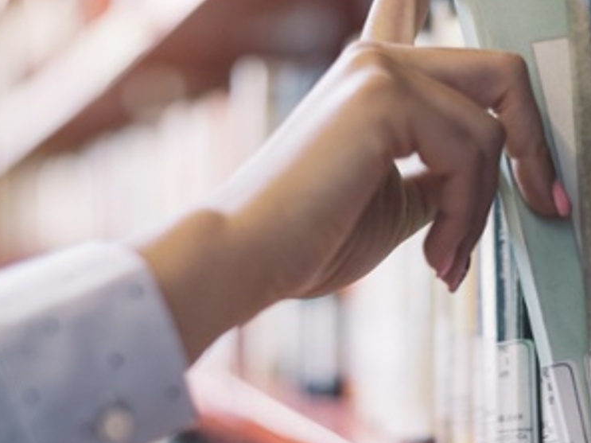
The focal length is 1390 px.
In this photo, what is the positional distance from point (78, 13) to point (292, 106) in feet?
3.78

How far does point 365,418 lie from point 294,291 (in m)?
0.57

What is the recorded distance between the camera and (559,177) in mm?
646

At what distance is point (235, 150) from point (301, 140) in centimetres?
99

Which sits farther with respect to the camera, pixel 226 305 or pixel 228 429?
pixel 228 429

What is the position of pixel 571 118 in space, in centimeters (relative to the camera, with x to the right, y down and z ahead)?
(13, -5, 64)

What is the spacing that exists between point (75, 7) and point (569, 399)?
2039mm

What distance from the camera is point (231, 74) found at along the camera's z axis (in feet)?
6.32

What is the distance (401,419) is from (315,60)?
2.64 ft

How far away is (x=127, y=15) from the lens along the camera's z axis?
1903 millimetres

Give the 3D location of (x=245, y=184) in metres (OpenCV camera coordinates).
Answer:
(-0.02, -0.02, 0.64)

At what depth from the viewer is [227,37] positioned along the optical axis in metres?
1.68

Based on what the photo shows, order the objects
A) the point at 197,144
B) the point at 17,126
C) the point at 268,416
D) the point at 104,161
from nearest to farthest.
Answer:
1. the point at 268,416
2. the point at 197,144
3. the point at 104,161
4. the point at 17,126

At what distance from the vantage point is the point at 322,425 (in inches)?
46.5

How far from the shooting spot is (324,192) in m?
0.63

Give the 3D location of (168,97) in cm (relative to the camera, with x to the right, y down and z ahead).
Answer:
(-20, -19, 219)

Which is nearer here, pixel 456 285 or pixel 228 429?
pixel 456 285

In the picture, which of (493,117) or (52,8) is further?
(52,8)

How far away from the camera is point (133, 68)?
1862 mm

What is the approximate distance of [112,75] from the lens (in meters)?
1.94

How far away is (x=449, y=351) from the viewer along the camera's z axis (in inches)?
38.2

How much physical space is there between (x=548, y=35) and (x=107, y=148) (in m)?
1.85

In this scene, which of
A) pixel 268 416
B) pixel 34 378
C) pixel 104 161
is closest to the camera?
pixel 34 378
